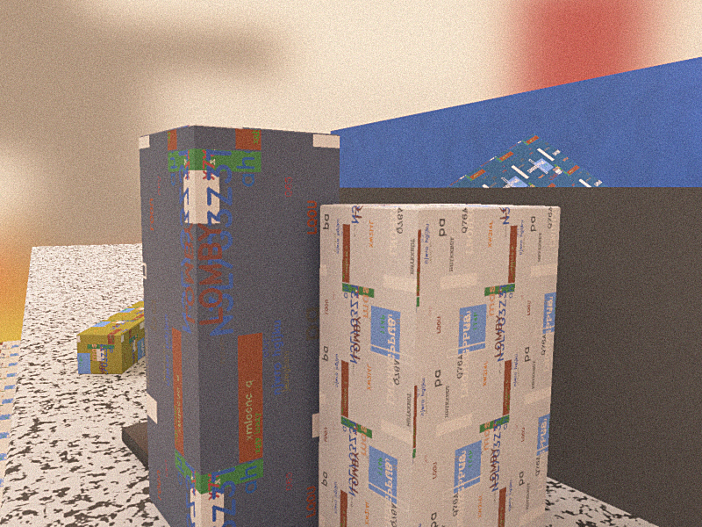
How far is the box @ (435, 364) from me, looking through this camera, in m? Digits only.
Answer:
0.242
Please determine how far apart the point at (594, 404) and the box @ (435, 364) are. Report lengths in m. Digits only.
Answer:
0.138
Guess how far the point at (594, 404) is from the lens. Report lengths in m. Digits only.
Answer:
0.330
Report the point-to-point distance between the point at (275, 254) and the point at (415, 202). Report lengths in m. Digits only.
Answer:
0.188
